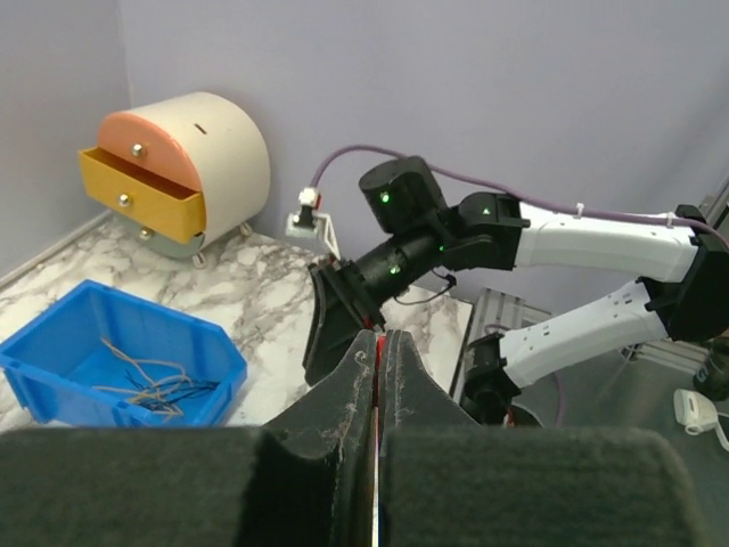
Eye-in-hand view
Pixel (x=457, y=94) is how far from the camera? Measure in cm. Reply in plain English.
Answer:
From the viewpoint of this photo, pixel (x=457, y=94) is 76.3 centimetres away.
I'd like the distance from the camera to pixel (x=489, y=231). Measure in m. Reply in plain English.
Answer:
Looking through the camera, pixel (x=489, y=231) is about 0.479 metres away.
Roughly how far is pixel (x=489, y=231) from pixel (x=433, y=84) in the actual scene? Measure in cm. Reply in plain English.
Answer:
Straight-line distance, pixel (x=489, y=231) to pixel (x=433, y=84): 38.5 centimetres.
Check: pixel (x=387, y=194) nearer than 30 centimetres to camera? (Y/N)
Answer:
N
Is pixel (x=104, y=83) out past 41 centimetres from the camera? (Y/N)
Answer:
Y
